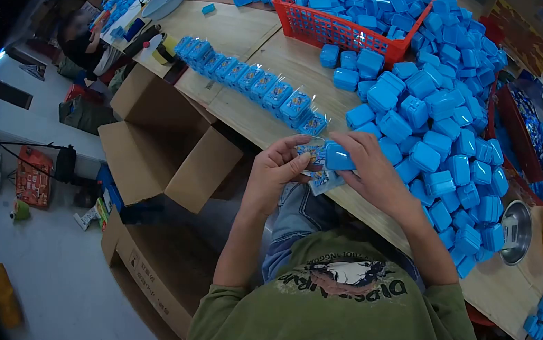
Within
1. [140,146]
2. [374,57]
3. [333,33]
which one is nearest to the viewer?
[374,57]

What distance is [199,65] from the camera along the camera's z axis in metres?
0.495

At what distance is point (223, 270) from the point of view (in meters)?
0.339

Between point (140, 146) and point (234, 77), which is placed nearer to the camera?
point (234, 77)

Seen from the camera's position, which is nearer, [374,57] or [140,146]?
[374,57]

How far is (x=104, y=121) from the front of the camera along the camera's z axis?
1.775 m

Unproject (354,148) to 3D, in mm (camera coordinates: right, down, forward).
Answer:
(104, -28, 254)

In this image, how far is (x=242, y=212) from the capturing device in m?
0.304

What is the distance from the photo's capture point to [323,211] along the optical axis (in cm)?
54.6

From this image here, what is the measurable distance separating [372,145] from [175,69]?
714 millimetres

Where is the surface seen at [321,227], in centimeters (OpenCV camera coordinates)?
(12.4, 14.3, 50.7)

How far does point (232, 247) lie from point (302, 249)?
0.592 ft

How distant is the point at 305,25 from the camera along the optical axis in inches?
18.51

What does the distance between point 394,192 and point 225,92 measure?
49.8 centimetres

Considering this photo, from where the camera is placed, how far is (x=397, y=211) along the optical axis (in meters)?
0.253

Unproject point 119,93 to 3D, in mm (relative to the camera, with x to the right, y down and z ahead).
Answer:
(-888, -452, 929)

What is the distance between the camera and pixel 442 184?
294mm

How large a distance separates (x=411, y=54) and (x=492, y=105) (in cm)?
25.3

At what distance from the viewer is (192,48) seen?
45.9 cm

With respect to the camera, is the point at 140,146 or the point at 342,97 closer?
the point at 342,97

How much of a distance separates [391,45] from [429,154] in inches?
9.22

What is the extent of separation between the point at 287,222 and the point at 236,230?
0.236 meters

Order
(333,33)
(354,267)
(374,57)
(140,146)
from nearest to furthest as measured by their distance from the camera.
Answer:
(354,267) → (374,57) → (333,33) → (140,146)
